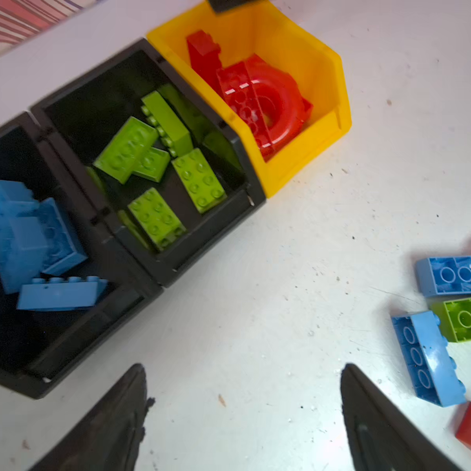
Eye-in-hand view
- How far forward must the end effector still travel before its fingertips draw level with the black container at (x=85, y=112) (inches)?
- 8 in or so.
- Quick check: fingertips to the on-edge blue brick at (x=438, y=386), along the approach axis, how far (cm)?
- 7 cm ahead.
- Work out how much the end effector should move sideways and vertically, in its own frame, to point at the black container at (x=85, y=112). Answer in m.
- You'd move 0.15 m to the left and 0.07 m up.
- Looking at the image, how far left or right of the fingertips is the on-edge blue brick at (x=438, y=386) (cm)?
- 15 cm to the right.
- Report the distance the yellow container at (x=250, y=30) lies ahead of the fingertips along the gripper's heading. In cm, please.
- Around 30 cm to go.
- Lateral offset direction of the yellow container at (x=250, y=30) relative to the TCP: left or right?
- Looks like right.
